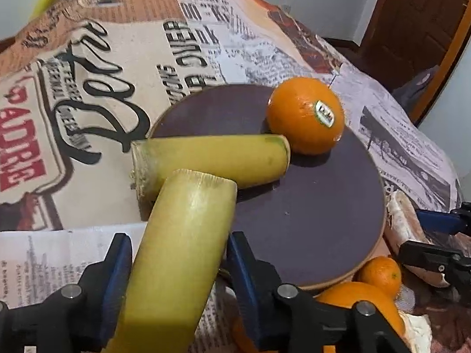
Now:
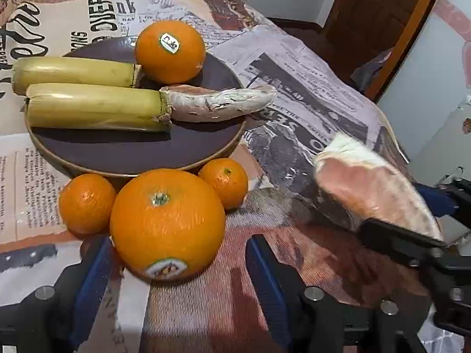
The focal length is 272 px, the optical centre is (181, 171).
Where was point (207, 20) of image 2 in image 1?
[298, 59]
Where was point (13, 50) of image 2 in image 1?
[86, 83]
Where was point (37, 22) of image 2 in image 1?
[108, 47]
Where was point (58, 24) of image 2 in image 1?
[135, 51]
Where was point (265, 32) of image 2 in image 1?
[351, 75]
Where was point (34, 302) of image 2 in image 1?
on the gripper
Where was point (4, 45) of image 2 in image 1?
[74, 75]
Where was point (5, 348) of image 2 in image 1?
out of view
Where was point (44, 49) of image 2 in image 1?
[128, 85]
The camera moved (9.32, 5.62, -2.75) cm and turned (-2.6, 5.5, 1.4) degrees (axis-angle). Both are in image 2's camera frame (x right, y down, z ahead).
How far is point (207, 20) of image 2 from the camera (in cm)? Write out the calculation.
Same point in image 1: (298, 59)
Lens distortion: too large to triangulate
Estimated depth ≈ 39.1 cm
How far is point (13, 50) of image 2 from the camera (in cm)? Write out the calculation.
Same point in image 1: (86, 83)
Lens distortion: too large to triangulate
Estimated depth ≈ 29.0 cm
